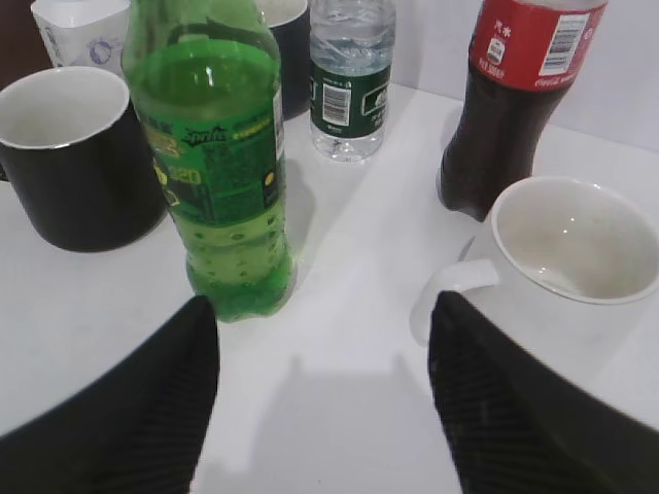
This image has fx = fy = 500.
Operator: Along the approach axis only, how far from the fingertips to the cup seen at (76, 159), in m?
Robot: approx. 0.168 meters
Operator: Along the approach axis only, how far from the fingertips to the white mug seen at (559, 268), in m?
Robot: approx. 0.143 meters
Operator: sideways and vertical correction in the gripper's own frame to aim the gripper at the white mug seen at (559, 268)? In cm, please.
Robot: right by 13.1 centimeters, then down by 6.3 centimeters
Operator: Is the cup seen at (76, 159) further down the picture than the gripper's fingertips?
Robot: no
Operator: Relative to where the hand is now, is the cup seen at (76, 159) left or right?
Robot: left
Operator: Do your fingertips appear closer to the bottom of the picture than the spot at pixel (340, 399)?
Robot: no
